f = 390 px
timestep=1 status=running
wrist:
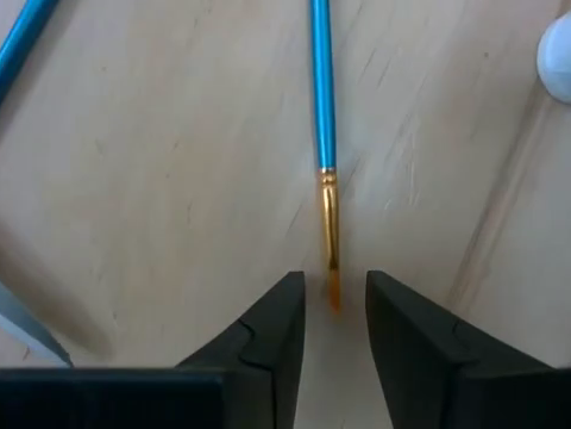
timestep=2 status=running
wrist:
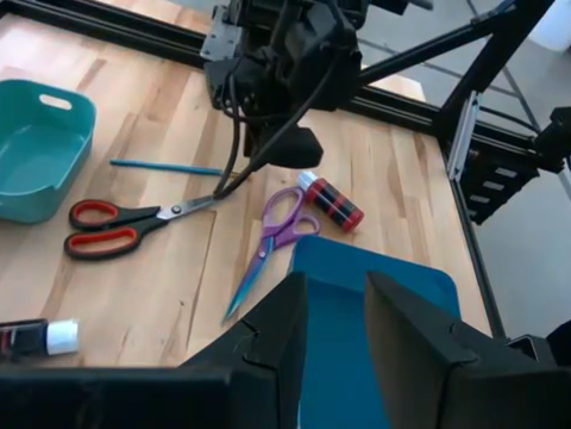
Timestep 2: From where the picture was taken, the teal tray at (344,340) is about 0.41 m away.
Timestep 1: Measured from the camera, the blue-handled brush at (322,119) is 0.10 m away.
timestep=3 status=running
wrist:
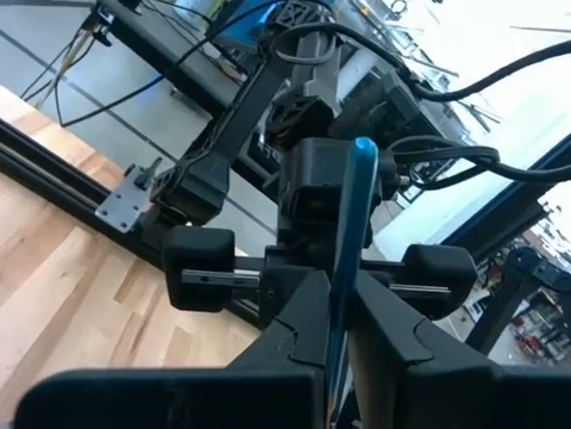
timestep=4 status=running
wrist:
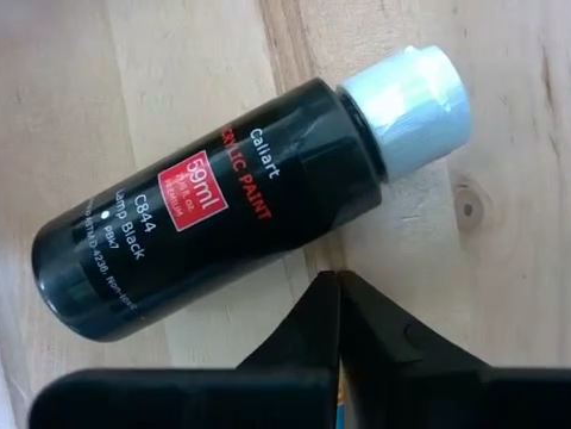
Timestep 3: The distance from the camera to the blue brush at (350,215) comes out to 0.08 m.
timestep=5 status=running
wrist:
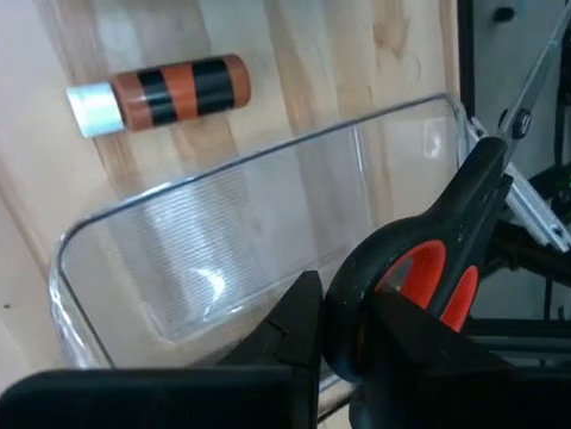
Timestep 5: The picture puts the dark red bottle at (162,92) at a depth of 0.22 m.
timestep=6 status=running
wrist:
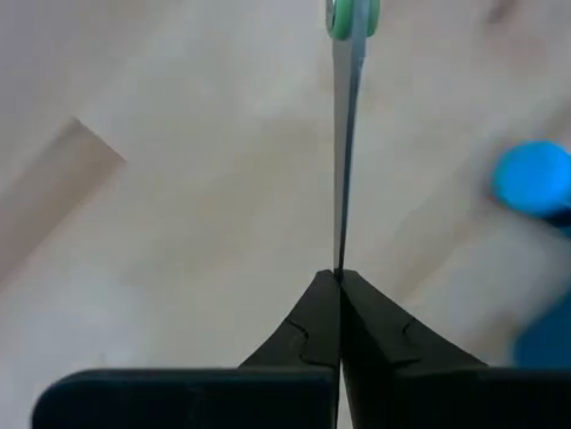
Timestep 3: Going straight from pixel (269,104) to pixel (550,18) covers 3.94 m.
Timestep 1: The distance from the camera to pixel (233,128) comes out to 0.10 m.
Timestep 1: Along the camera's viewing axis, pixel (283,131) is 0.10 m out.
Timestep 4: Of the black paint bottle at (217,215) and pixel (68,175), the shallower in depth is the black paint bottle at (217,215).
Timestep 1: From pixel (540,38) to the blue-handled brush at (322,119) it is 0.07 m.
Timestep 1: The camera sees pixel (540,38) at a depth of 0.11 m.
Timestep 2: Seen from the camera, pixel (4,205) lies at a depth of 0.36 m.
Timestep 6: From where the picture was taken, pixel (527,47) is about 0.18 m away.
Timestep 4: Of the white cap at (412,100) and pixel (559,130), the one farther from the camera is pixel (559,130).
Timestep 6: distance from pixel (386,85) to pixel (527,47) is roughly 0.07 m
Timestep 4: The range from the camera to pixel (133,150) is 0.11 m.
